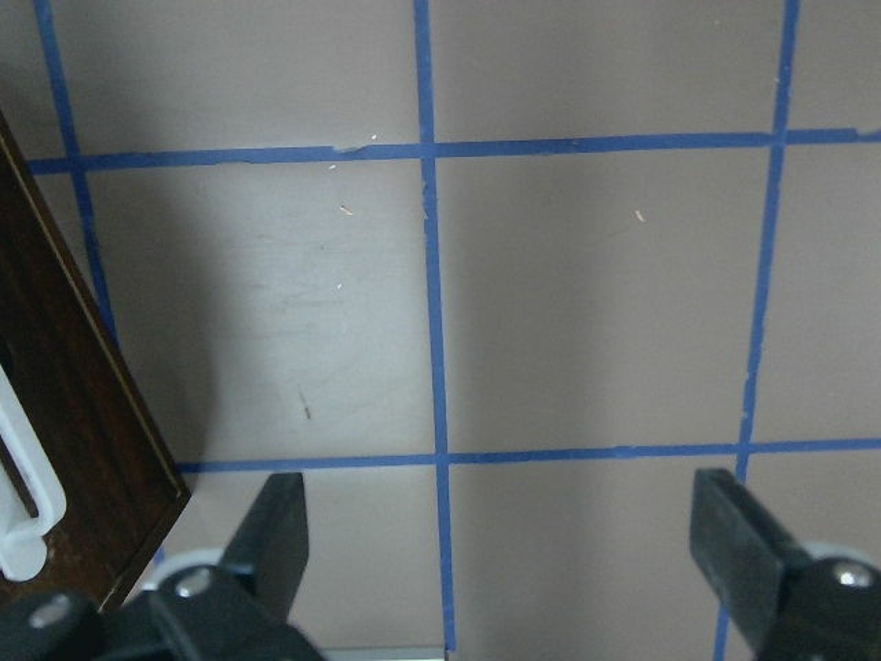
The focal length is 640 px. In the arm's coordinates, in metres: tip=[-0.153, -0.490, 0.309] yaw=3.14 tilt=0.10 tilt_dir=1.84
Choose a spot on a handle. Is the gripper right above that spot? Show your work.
Handle: at (22, 547)
Where the gripper would land: (465, 255)
Offset right in the picture ≈ -0.237 m
Offset up in the picture ≈ -0.118 m
Picture right, in the arm's axes = (cos(yaw), sin(yaw)) = (cos(3.14), sin(3.14)) = (-1.000, 0.002)
Picture up, in the arm's axes = (-sin(yaw), cos(yaw)) = (-0.002, -1.000)
Move = offset right × picture right + offset up × picture up = -0.237 × (-1.000, 0.002) + (-0.118) × (-0.002, -1.000) = (0.237, 0.118) m
New position = tip + move = (-0.153, -0.490) + (0.237, 0.118) = (0.084, -0.372) m
Length of the move = √(0.237² + 0.118²) = 0.265 m
Lined up (within 0.02 m)? 0.265 ≥ 0.02, so no
